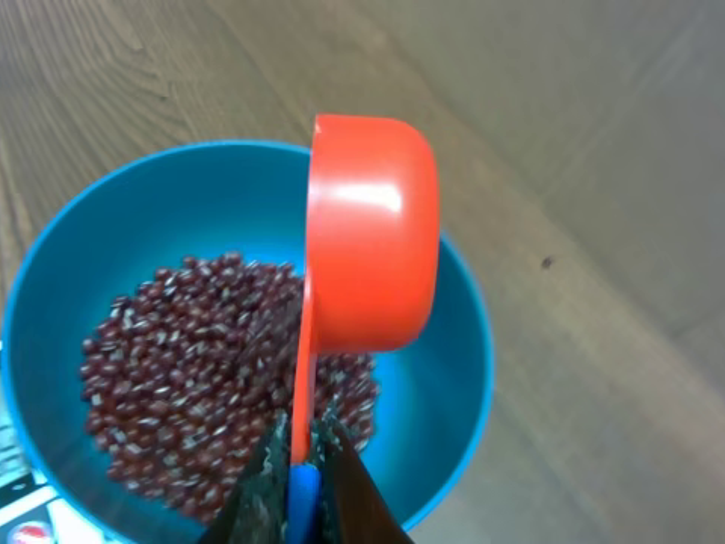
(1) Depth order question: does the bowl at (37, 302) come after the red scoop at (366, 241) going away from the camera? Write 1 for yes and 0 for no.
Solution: 1
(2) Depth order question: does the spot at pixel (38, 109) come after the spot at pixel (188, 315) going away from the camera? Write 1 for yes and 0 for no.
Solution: 1
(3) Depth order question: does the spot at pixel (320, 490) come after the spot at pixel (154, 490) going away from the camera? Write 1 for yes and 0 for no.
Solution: 0
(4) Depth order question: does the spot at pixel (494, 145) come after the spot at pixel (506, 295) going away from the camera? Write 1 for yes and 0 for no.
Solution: 1
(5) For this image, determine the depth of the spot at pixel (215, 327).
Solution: ~21.3 centimetres
